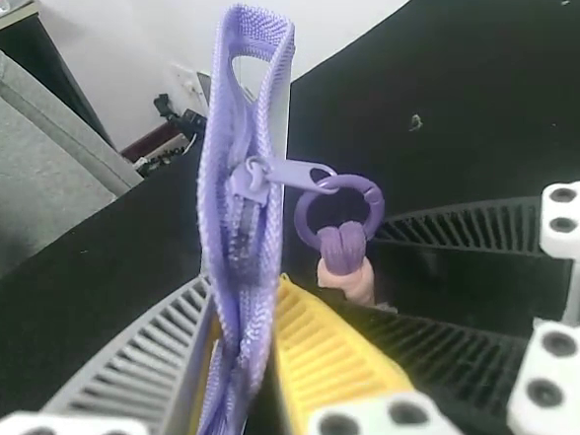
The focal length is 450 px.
For my depth test, please say which of the spot at pixel 566,133 and the spot at pixel 199,405 is the farther object.
A) the spot at pixel 199,405
B) the spot at pixel 566,133
B

So how far away from us is the spot at pixel 129,9 in this picture?
A) 59 inches
B) 39 inches
C) 90 inches
A

How far is the spot at pixel 256,386 from where the picture was taken?
A) 4 inches
B) 10 inches
C) 6 inches
D) 15 inches
A

How far off is the spot at pixel 540,276 from whoever took this picture?
A) 21 inches
B) 3 inches
C) 5 inches
D) 10 inches
C

